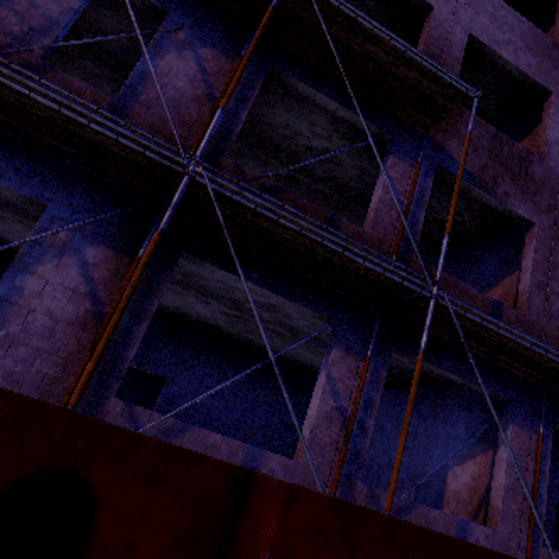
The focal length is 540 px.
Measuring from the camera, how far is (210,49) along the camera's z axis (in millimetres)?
9316

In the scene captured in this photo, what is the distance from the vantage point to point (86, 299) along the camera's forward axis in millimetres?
7964

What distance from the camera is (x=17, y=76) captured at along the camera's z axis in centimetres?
637

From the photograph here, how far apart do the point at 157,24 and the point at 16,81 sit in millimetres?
4918

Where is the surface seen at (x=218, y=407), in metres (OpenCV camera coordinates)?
(-1.63, 3.53, 16.51)

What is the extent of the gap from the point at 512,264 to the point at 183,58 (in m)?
8.77

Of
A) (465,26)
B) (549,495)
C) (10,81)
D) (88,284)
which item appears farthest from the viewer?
(549,495)

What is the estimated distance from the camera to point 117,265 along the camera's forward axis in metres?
8.18

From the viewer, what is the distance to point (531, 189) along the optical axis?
38.8 feet

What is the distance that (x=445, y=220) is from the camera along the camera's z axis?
13.9 metres

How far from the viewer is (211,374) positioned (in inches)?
653

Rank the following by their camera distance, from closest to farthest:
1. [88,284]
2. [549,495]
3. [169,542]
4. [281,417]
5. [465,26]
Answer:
[169,542] < [88,284] < [465,26] < [549,495] < [281,417]

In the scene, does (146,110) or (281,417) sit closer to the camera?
(146,110)

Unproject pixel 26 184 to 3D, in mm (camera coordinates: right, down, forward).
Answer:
(-3492, -1378, 7897)

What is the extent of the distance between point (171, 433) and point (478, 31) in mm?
11153

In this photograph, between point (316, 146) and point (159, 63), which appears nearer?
point (159, 63)

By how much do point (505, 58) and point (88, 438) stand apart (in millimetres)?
14574

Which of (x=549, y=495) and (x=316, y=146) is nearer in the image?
(x=316, y=146)

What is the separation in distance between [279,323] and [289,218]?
550cm

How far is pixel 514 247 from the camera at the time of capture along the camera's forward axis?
1272 centimetres

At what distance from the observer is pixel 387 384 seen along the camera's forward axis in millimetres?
15091

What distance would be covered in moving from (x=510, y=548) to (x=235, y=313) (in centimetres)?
722

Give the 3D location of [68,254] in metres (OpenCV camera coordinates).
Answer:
(-2.89, -0.42, 7.96)
